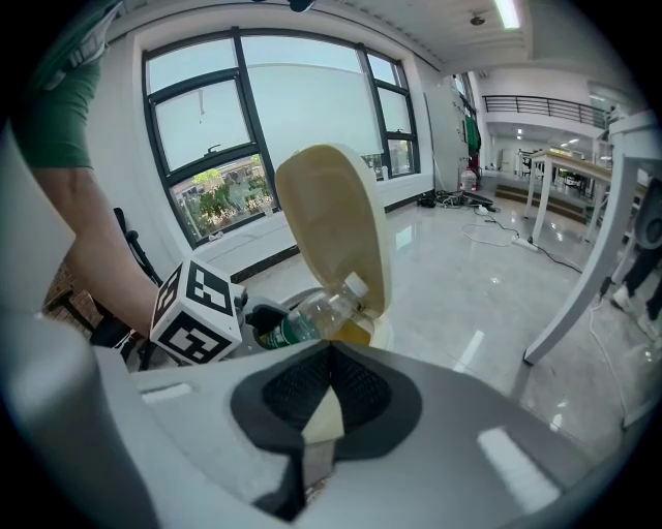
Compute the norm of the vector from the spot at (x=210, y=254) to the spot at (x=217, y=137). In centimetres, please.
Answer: 105.3 centimetres
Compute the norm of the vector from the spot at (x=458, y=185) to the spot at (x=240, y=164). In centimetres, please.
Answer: 306.5 centimetres
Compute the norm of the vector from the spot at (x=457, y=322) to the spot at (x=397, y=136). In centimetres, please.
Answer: 275.6 centimetres
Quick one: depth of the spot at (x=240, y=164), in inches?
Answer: 47.3 inches
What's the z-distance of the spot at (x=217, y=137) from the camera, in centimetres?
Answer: 97.3 centimetres
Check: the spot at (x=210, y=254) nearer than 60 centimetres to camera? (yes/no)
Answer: no
